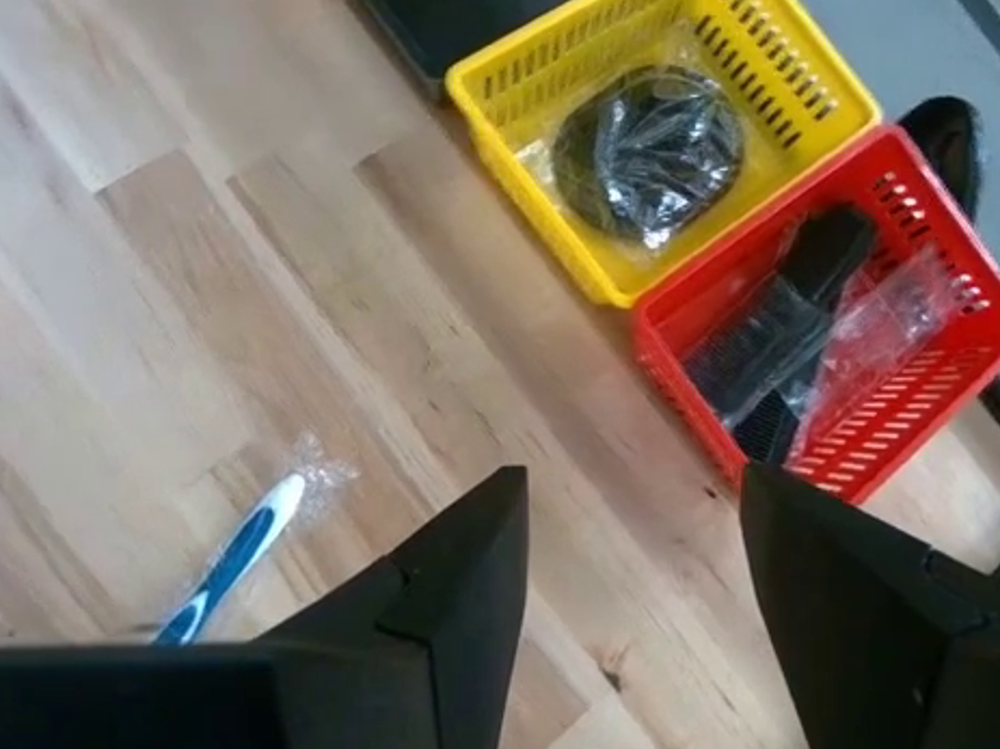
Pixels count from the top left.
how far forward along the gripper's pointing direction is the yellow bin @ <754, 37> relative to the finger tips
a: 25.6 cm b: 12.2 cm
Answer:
a
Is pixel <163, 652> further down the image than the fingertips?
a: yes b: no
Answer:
a
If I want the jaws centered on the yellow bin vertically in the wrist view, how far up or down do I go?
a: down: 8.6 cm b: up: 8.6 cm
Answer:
b
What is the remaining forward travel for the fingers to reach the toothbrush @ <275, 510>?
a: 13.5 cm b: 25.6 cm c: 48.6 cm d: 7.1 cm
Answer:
a
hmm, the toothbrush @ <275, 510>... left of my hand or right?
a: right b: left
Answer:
b
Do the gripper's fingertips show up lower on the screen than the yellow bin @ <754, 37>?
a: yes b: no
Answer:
a
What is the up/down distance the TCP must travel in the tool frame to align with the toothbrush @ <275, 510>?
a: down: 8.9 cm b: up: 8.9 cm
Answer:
a
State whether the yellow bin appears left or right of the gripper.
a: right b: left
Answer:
a
